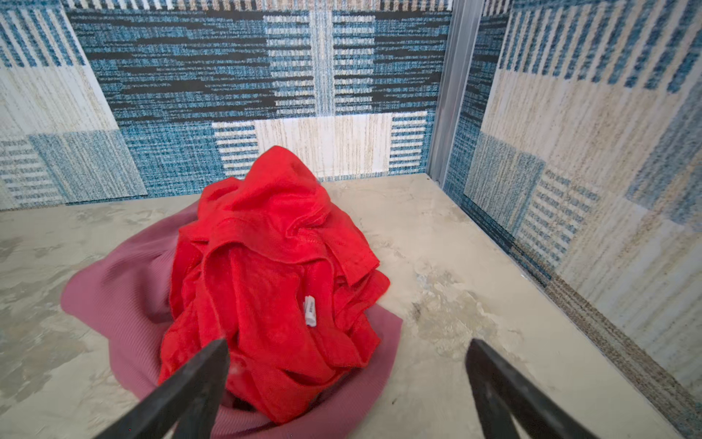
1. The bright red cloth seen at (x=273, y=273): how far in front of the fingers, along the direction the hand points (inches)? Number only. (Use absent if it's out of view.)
3.7
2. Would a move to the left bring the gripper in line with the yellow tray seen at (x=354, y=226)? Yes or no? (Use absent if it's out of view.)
absent
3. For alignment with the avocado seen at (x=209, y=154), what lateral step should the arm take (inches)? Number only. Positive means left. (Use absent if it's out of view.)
absent
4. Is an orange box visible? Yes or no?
No
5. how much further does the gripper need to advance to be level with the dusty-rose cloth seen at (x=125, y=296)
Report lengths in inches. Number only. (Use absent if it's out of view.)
2.8
